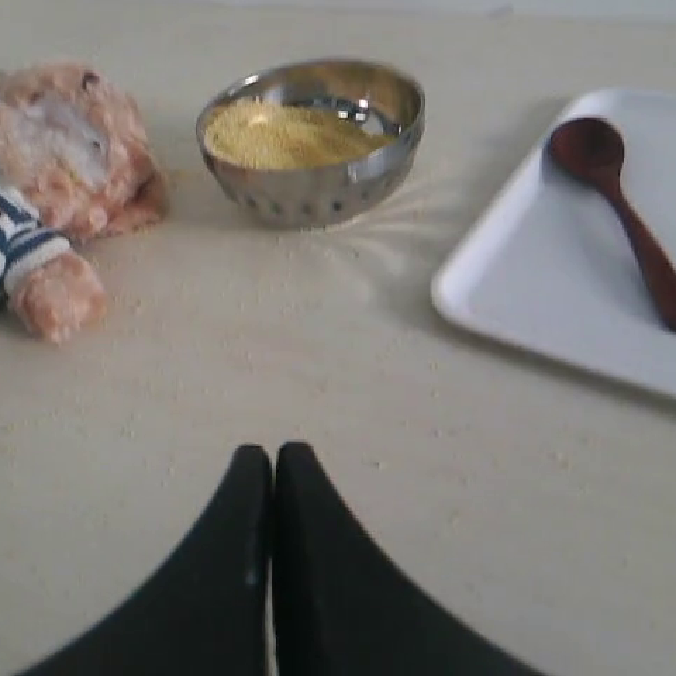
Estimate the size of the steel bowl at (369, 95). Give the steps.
Real span ≈ 12.6 cm
Edge pixels: (205, 162), (423, 125)
Span in pixels = √((423 - 205)² + (162 - 125)²) = 221 px
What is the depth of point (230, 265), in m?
0.425
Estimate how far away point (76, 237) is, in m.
0.447
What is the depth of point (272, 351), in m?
0.367
